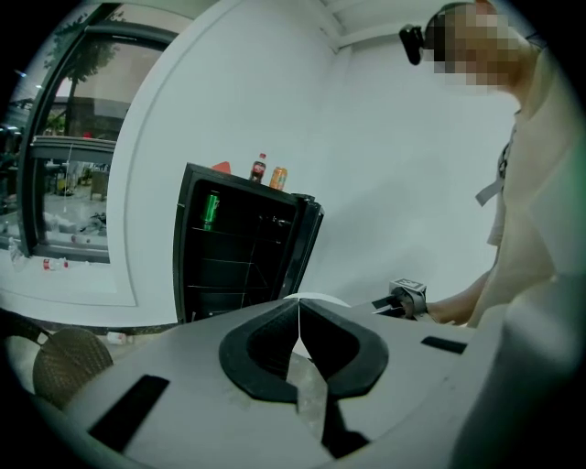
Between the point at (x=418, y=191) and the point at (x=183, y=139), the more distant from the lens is the point at (x=418, y=191).
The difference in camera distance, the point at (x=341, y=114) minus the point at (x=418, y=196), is 25 cm.
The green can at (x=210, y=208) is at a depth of 44 cm.
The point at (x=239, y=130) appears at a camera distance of 53 cm.
